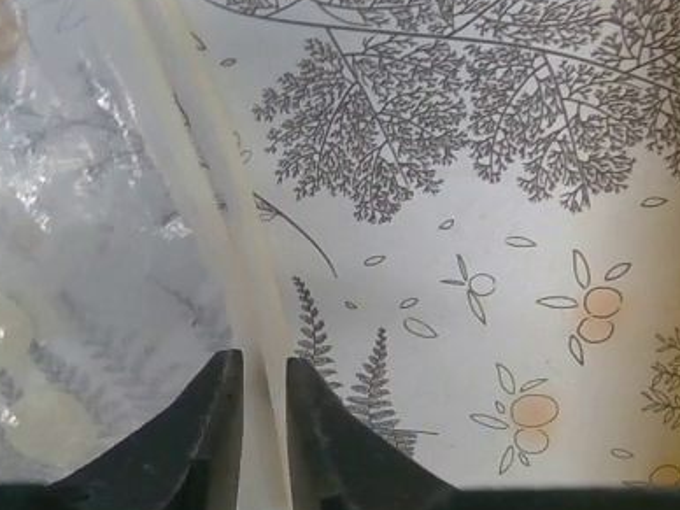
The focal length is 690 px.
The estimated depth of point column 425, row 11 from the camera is 169 millimeters.
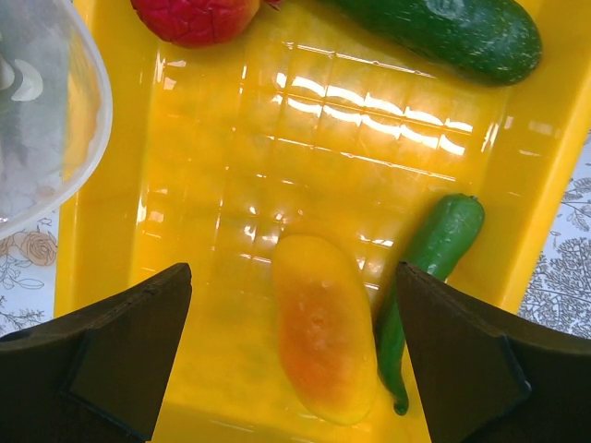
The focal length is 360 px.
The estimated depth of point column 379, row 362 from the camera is 244 millimeters.
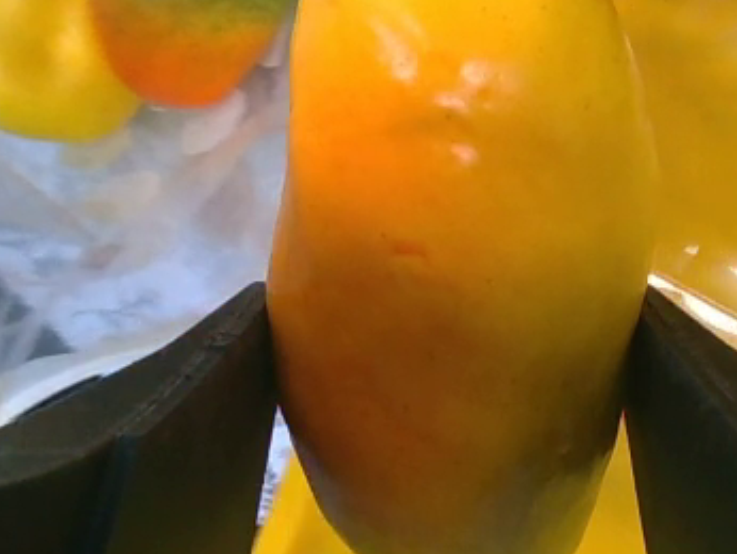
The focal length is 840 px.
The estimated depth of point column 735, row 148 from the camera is 224 millimeters.
